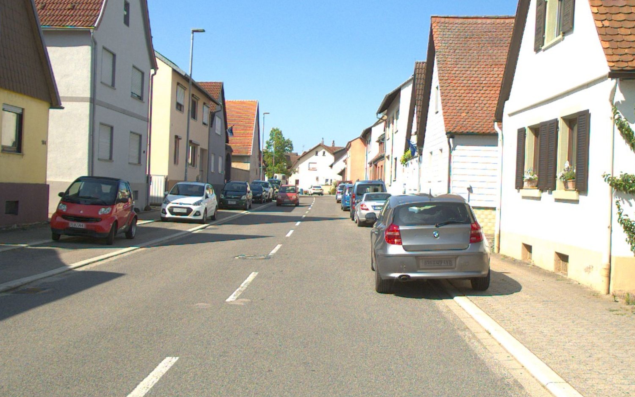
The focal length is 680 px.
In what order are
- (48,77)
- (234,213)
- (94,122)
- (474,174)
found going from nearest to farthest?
(48,77), (474,174), (94,122), (234,213)

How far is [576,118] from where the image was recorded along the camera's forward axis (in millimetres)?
12146

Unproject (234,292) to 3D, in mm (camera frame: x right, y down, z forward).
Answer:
(-1238, 1342, 10358)

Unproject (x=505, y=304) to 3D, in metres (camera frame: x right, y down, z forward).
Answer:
(2.50, 1.34, 8.98)

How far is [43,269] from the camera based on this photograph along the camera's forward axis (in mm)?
12318

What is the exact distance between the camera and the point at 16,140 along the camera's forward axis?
1992 cm

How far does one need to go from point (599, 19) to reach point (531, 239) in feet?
16.5

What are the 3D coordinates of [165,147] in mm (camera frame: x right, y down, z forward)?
(-8183, -2642, 37613)

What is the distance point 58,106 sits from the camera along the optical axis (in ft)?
70.9

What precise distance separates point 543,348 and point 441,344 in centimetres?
100

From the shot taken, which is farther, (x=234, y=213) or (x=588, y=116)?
(x=234, y=213)

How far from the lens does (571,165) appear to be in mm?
12031

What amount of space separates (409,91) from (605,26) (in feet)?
103

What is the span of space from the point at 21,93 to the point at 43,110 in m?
1.58

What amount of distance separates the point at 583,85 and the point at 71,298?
8.72 m

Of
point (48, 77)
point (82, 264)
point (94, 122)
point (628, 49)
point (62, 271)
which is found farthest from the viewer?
point (94, 122)

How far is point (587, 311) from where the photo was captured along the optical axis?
8.52 meters

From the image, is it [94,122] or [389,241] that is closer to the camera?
[389,241]

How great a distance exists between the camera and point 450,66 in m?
25.0

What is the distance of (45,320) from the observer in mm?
8029

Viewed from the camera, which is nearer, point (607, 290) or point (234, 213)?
point (607, 290)

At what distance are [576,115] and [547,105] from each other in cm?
158

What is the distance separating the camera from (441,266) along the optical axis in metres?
9.64
